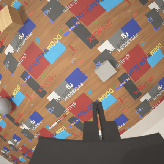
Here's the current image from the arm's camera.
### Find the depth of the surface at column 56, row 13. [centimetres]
23.7 centimetres.

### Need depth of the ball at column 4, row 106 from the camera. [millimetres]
281 millimetres.

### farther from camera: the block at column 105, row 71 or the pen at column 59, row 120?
The pen.

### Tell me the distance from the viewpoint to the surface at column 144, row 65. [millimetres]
266 millimetres.

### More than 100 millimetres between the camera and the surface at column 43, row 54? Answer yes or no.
Yes.

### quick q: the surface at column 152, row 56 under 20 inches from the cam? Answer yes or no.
Yes.

